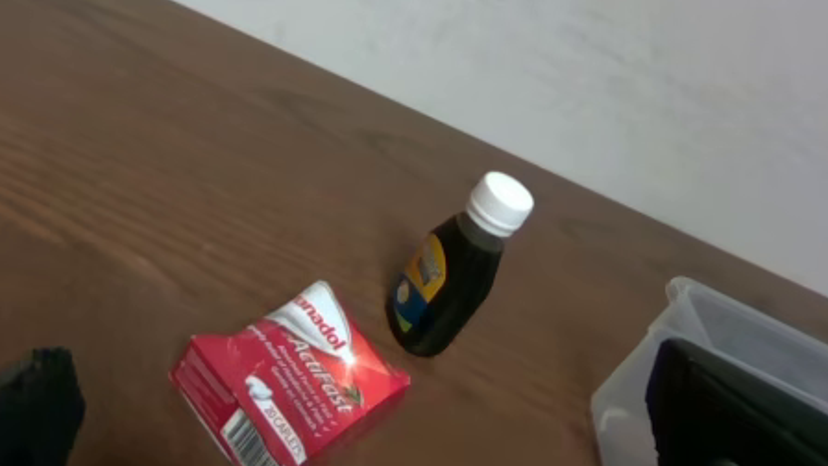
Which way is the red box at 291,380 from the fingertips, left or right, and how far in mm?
Just about 25 mm left.

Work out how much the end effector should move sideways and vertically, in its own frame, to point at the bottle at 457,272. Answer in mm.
Move the gripper 57 mm right and 121 mm down.

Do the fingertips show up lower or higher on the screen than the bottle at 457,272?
In the picture, the fingertips appear lower than the bottle at 457,272.

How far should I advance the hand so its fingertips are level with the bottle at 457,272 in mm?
The bottle at 457,272: 190 mm.

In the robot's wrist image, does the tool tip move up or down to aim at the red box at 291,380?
Direction: down.

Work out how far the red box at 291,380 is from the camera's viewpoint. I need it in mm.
I'd say 254 mm.

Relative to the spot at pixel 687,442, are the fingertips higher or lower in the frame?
In the frame, the fingertips appear higher than the spot at pixel 687,442.

